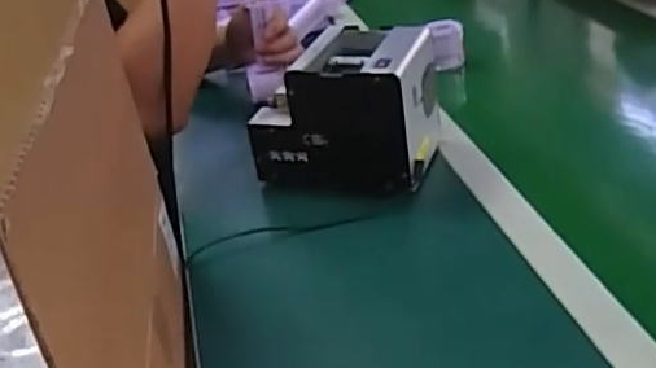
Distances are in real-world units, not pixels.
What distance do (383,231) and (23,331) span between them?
348 millimetres

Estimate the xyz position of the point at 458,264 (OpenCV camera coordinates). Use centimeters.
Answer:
(12.3, 7.6, 71.9)

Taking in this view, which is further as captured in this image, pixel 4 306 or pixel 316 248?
pixel 316 248

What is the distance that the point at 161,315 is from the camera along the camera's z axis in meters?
0.59

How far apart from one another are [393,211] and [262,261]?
0.14 metres

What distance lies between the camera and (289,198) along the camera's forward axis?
2.873ft

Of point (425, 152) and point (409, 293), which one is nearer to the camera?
point (409, 293)

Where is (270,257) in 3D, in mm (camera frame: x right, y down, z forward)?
(-57, 73, 774)

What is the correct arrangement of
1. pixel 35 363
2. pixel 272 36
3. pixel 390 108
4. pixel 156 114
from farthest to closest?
pixel 272 36 → pixel 156 114 → pixel 390 108 → pixel 35 363

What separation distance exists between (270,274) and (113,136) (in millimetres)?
210

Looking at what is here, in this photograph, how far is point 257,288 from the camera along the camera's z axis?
2.488 feet

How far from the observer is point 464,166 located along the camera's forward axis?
33.06 inches

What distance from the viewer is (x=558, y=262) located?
66.1 cm

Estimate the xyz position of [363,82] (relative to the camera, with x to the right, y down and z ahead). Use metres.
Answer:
(0.036, -0.101, 0.748)

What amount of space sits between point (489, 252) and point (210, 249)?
275 mm

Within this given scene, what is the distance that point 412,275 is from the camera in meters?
0.73

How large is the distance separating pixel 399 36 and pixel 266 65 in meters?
0.29

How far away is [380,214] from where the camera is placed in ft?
2.61

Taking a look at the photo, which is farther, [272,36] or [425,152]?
[272,36]

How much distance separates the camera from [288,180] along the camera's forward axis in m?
0.88

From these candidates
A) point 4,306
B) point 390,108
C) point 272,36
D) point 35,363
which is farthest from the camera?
point 272,36

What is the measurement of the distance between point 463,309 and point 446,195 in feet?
0.53

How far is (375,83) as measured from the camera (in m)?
0.75
